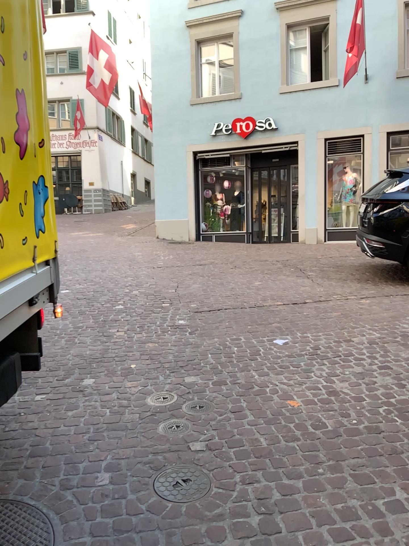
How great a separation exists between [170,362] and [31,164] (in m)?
2.02

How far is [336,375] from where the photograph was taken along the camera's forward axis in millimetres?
3363

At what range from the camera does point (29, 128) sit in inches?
89.4

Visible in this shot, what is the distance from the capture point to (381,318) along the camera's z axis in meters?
4.69

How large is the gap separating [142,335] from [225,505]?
257 centimetres

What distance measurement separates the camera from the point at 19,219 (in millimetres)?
2131

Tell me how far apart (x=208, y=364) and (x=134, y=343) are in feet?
2.85

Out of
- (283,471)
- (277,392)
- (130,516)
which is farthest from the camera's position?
(277,392)

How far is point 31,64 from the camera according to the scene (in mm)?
2320

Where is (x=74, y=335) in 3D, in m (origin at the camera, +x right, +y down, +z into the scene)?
(-1.27, 0.61, 4.42)

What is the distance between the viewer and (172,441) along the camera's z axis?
8.30 feet

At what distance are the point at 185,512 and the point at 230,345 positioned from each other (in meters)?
2.19

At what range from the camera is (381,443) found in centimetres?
247

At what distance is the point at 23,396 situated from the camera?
309 cm

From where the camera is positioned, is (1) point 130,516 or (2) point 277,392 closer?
(1) point 130,516

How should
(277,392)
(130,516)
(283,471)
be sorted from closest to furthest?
(130,516)
(283,471)
(277,392)

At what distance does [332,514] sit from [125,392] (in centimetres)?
165

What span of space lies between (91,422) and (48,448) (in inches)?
12.6

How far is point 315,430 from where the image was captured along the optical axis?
2.60 metres

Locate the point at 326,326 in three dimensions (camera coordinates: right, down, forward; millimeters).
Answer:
(1198, 545, 4527)

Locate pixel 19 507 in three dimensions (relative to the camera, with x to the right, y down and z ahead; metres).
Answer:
(-0.82, 1.04, 2.01)
